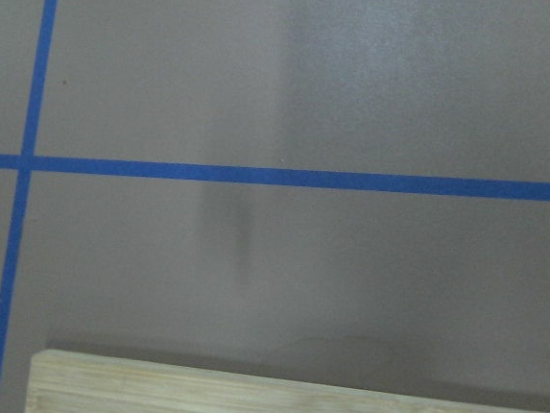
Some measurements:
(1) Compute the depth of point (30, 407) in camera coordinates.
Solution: 26.7 cm.
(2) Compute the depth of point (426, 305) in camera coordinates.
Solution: 25.0 cm.
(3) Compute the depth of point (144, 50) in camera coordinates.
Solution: 29.5 cm.
